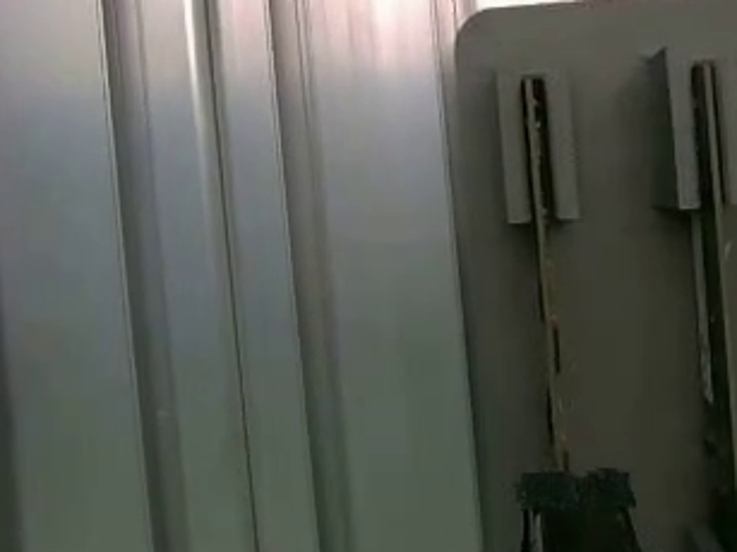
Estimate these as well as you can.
> For this image, determine the depth of the point at (x=30, y=25). Tell me briefly.
It's roughly 236 mm from the lens.
> Quick one: the ram at pixel (x=550, y=310) nearer the lens than the point at (x=27, y=522)? Write 1 for yes and 0 for no.
1
> How far does the camera sit from the point at (x=210, y=505)? Tell me briefly.
It's 242 mm away.
> Is the point at (x=380, y=102) nearer than 400 mm to the camera or not? Write 1 for yes and 0 for no.
1
